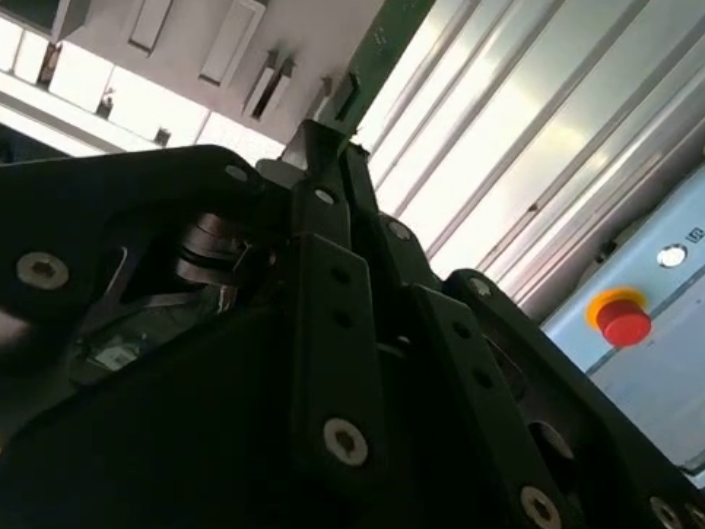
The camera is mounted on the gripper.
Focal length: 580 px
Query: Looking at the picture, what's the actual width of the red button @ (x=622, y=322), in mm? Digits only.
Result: 27
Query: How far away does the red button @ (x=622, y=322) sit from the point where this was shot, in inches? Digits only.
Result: 14.0
